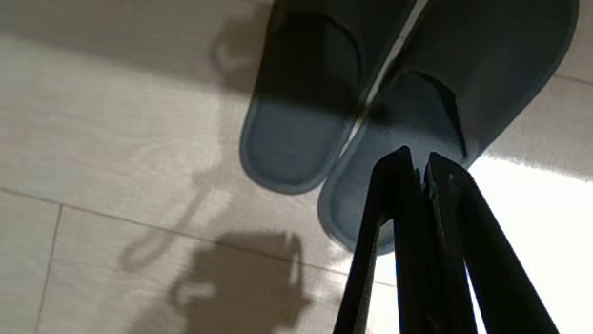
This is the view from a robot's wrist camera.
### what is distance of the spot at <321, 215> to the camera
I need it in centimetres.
approximately 49.3cm

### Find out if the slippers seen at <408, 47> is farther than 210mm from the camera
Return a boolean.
true

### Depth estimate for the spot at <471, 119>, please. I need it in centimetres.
approximately 44.1cm

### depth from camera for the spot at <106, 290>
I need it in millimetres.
approximately 528mm

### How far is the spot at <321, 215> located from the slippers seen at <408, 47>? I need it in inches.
approximately 5.8in

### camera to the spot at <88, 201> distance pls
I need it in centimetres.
approximately 52.7cm

